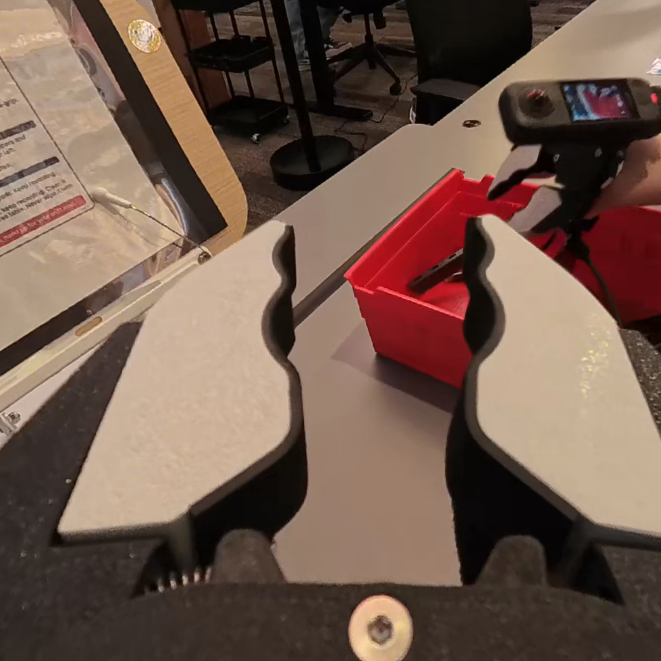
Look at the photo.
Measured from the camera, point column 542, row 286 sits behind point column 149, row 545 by 3.2 centimetres.
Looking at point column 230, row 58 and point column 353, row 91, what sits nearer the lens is point column 230, row 58.
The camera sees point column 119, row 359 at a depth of 9.0 centimetres.
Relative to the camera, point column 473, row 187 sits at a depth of 55.9 centimetres.
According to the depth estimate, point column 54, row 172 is 38.4 centimetres from the camera.
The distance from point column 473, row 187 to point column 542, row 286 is 50.1 centimetres.
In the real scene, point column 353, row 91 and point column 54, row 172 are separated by 288.5 centimetres, point to point.
